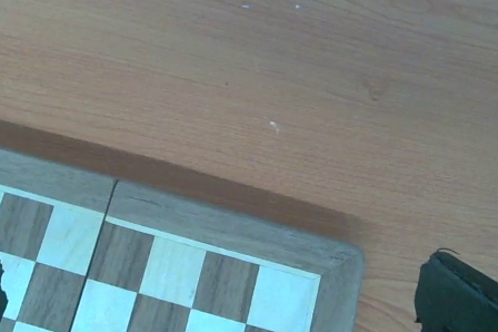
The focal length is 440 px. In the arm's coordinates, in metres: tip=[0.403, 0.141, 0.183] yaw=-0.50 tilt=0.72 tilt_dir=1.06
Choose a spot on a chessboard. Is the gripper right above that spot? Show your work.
Chessboard: at (133, 283)
Where the gripper would land: (211, 250)
Offset right in the picture ~ -0.041 m
Offset up in the picture ~ -0.017 m
Picture right, in the arm's axes = (cos(yaw), sin(yaw)) = (cos(-0.50), sin(-0.50)) = (0.878, -0.479)
Picture up, in the arm's axes = (-sin(yaw), cos(yaw)) = (0.479, 0.878)
Move = offset right * picture right + offset up * picture up = -0.041 * (0.878, -0.479) + (-0.017) * (0.479, 0.878) = (-0.044, 0.005) m
New position = tip + move = (0.403, 0.141) + (-0.044, 0.005) = (0.359, 0.146) m
Distance to move = sqrt((-0.044)**2 + 0.005**2) = 0.044 m
Lined up (within 0.02 m)? 0.044 >= 0.02, so no
